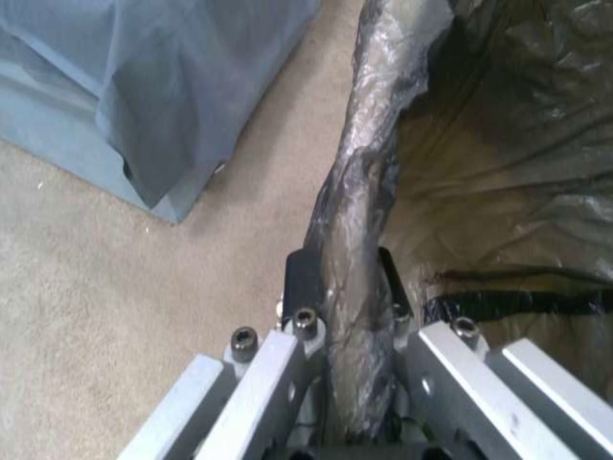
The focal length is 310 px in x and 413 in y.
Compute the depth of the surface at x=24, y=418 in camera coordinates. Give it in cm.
About 36.3 cm.
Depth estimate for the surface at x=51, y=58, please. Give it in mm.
About 267 mm.
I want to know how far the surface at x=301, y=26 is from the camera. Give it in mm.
About 591 mm.
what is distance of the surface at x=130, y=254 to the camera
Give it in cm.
About 47.8 cm.
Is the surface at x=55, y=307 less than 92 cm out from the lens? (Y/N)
Y.
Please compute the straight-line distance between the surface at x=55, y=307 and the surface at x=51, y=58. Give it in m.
About 0.277 m.
